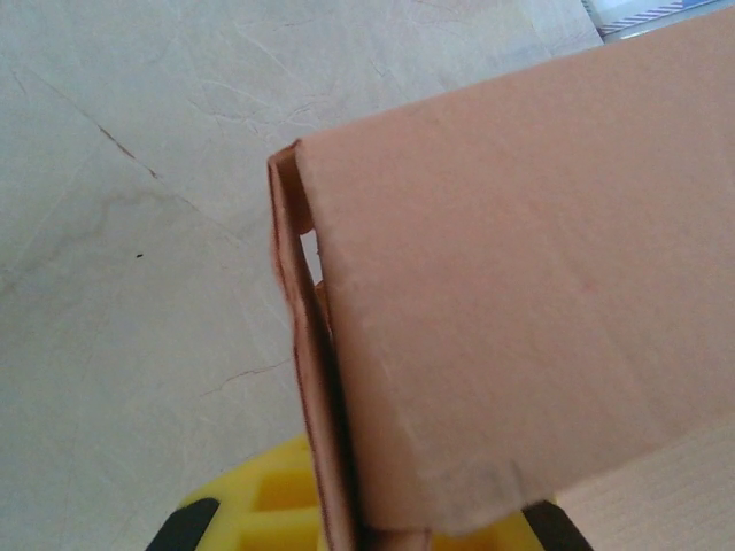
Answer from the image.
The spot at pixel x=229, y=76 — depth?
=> 13.8 cm
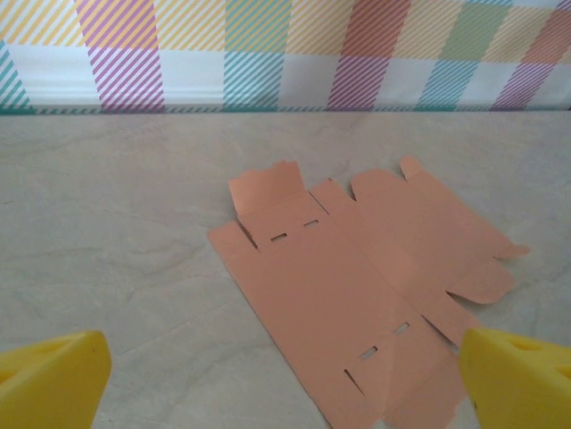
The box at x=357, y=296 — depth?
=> 35.1 cm
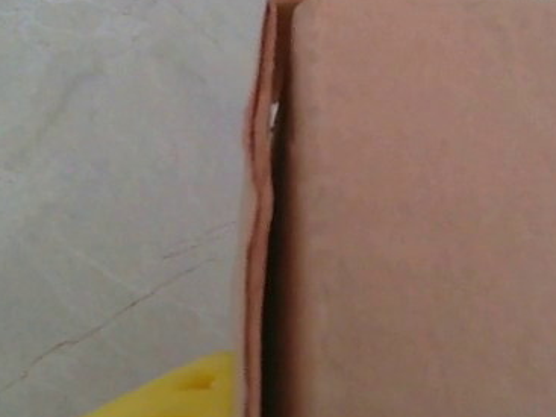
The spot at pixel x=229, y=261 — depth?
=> 19.1 cm
